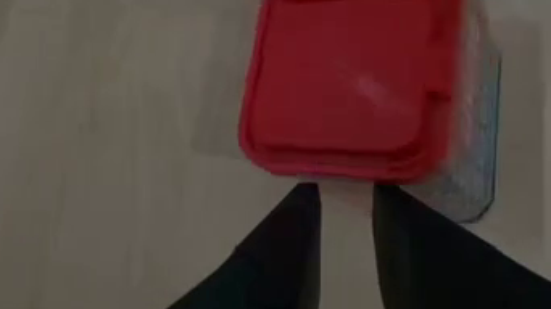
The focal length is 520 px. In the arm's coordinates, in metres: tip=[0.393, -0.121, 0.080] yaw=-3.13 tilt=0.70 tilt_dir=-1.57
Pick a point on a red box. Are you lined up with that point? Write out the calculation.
Red box: at (352, 74)
Going straight down, the gripper lands at: (329, 249)
Gap right in the picture: about 0.000 m
Gap up in the picture: about 0.024 m
Picture right, in the arm's axes = (cos(yaw), sin(yaw)) = (cos(-3.13), sin(-3.13)) = (-1.000, -0.012)
Picture up, in the arm's axes = (-sin(yaw), cos(yaw)) = (0.012, -1.000)
Move = gap right * picture right + gap up * picture up = 0.000 * (-1.000, -0.012) + 0.024 * (0.012, -1.000) = (0.000, -0.024) m
New position = tip + move = (0.393, -0.121) + (0.000, -0.024) = (0.393, -0.145) m
Distance to move = sqrt(0.000^2 + (-0.024)^2) = 0.024 m
Lined up (within 0.02 m)? 0.024 >= 0.02, so no
